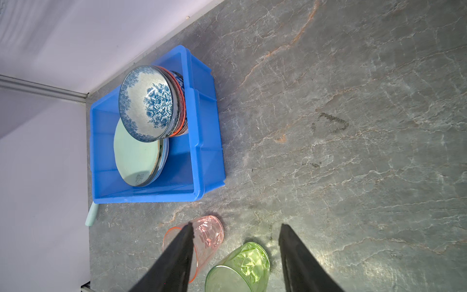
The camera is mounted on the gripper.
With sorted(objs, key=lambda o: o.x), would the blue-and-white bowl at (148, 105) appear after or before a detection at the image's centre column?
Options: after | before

before

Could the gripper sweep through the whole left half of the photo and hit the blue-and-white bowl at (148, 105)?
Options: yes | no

yes

